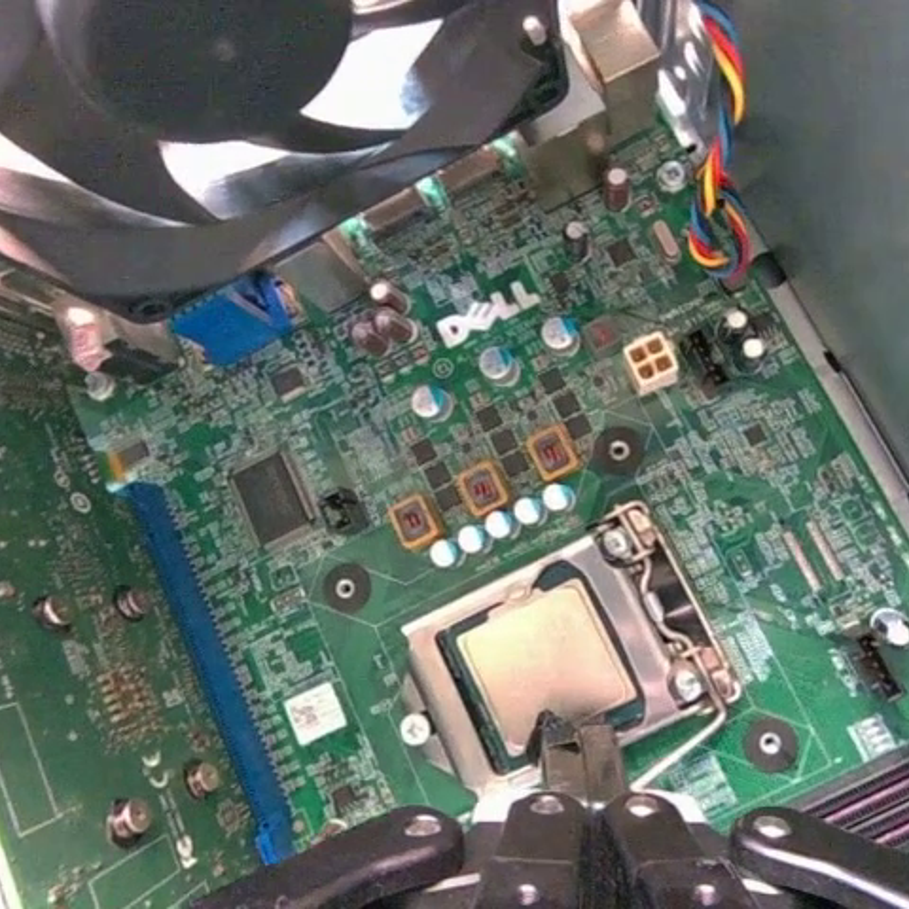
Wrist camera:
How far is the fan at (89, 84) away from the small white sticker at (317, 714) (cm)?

Just about 14.1 cm.

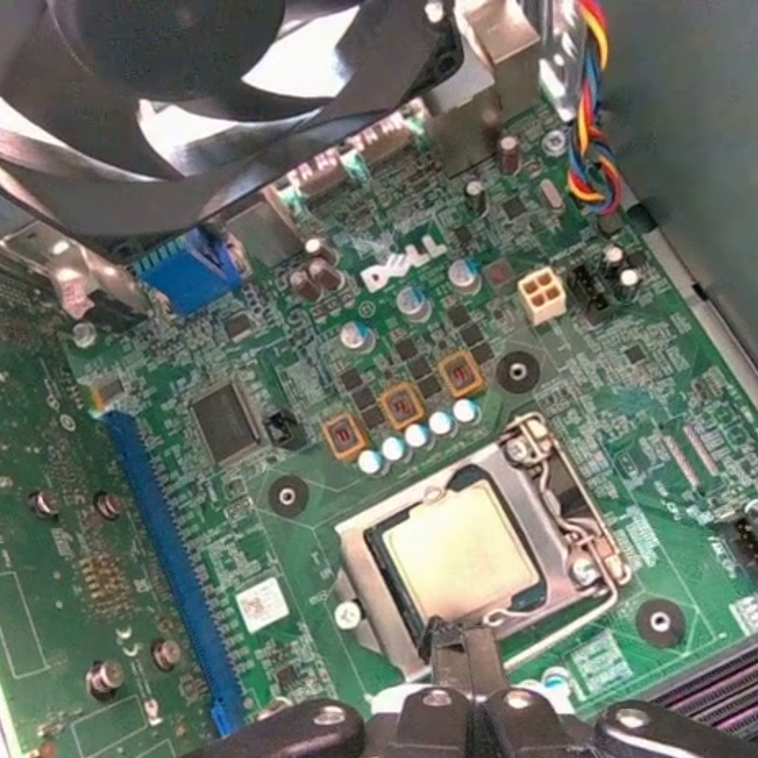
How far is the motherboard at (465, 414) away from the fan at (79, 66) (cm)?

Just about 11.5 cm.

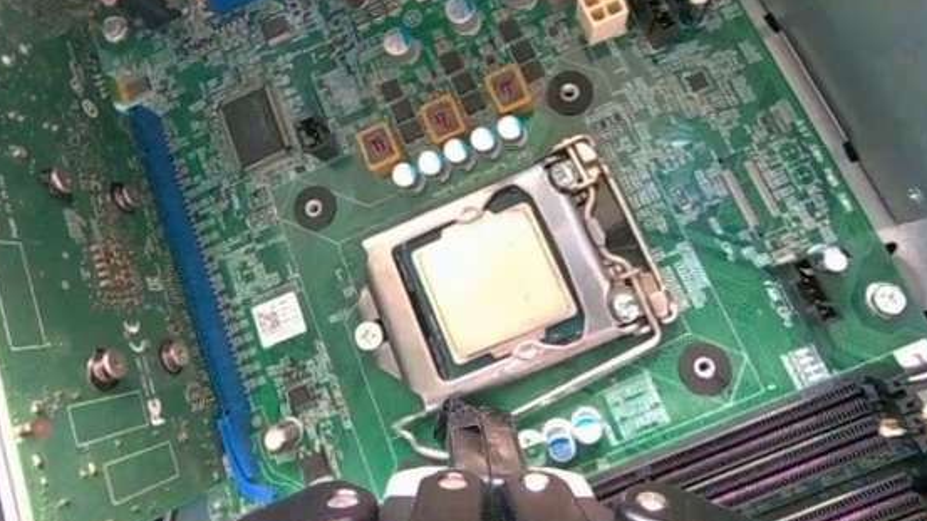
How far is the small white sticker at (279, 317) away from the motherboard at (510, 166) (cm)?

Just about 7.4 cm.

